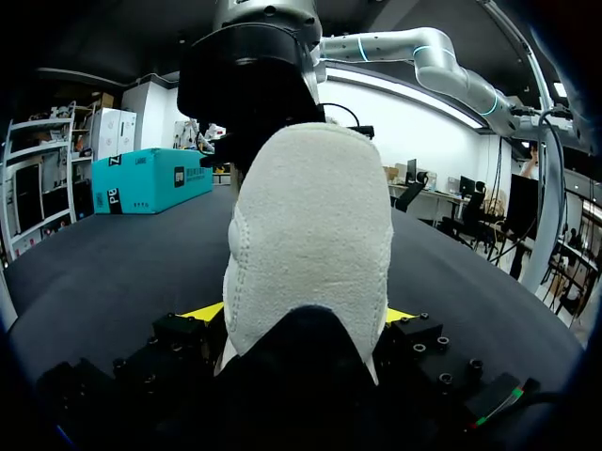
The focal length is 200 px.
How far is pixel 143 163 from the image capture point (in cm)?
33.5

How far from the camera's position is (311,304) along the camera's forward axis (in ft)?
0.202

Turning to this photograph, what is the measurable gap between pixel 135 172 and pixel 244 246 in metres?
0.479

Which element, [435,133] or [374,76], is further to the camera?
[435,133]

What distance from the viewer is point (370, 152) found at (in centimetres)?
6.7

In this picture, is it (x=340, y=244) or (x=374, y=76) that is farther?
(x=374, y=76)

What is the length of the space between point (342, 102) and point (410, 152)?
154.9cm

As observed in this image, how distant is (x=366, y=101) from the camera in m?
2.808

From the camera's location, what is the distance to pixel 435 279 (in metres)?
0.196

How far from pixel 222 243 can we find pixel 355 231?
239mm

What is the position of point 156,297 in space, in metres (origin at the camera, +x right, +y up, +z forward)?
(-0.128, -0.060, 0.137)

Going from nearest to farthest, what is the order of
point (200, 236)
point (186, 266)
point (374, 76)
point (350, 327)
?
point (350, 327), point (186, 266), point (200, 236), point (374, 76)

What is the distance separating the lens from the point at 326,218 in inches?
2.51

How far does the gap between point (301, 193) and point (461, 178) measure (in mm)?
4770

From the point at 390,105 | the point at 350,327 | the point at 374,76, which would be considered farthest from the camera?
the point at 390,105

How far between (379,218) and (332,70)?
11.022 feet

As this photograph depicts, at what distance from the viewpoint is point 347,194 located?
0.212 feet

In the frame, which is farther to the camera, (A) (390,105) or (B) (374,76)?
(A) (390,105)

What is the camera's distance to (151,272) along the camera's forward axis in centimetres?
17.1

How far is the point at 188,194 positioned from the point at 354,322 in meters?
0.613

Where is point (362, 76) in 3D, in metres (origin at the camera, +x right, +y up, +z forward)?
(1.002, 2.424, 2.316)

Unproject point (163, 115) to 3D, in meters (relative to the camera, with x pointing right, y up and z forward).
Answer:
(-2.588, 2.198, 2.647)

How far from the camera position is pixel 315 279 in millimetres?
62
